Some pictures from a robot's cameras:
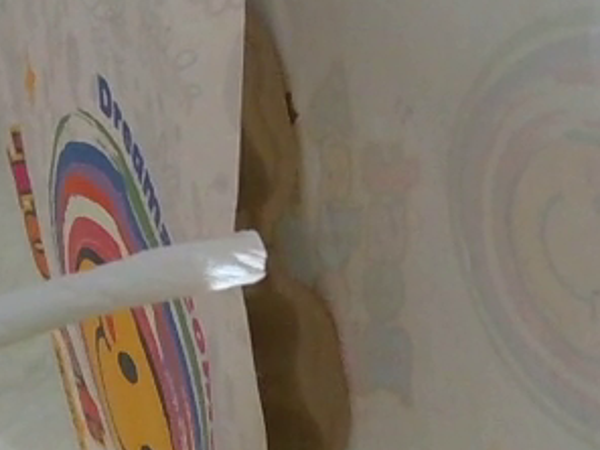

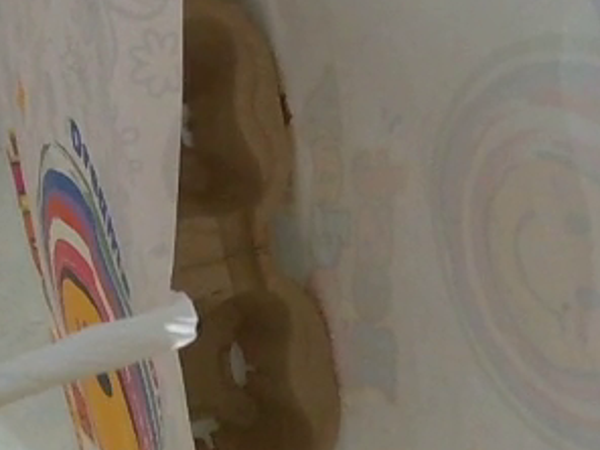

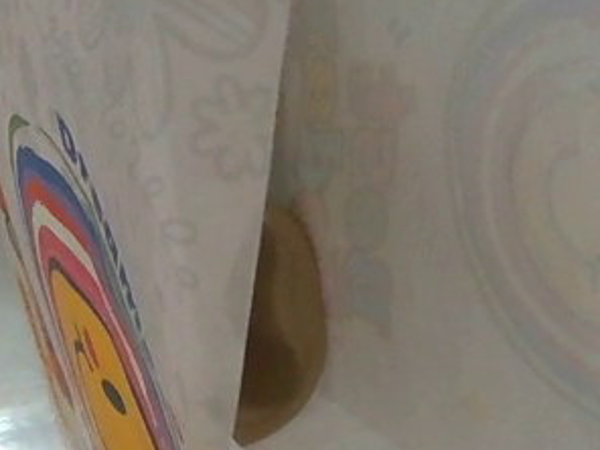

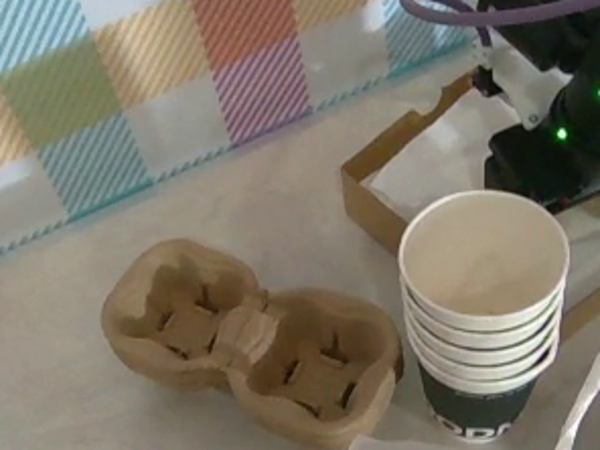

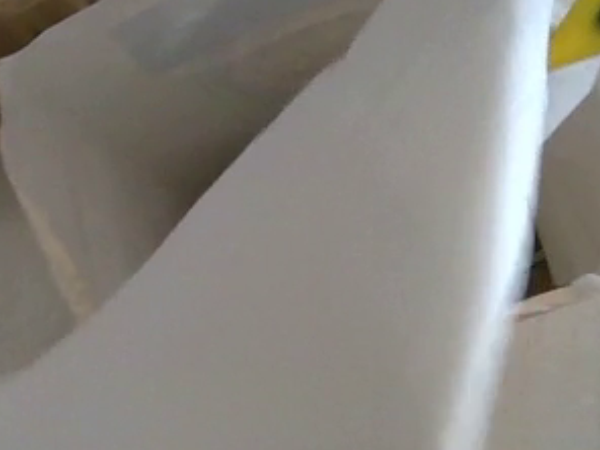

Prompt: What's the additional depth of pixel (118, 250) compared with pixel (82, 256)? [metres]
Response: 0.041 m.

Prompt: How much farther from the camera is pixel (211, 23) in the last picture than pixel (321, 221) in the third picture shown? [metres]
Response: 0.059 m.

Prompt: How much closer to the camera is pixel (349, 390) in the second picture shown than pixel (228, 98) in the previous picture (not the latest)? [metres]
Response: 0.412 m.

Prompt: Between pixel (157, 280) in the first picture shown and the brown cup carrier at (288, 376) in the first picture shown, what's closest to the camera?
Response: Pixel (157, 280) in the first picture shown.

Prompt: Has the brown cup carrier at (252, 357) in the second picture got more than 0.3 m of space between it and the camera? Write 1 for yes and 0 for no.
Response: 1

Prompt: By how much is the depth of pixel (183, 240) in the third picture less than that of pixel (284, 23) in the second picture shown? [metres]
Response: 0.260 m.

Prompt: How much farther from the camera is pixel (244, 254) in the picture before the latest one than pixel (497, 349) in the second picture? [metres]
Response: 0.440 m.

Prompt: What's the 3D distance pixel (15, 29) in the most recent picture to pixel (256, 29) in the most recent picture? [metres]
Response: 0.284 m.

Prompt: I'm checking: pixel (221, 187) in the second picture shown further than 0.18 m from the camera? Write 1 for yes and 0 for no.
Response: 1

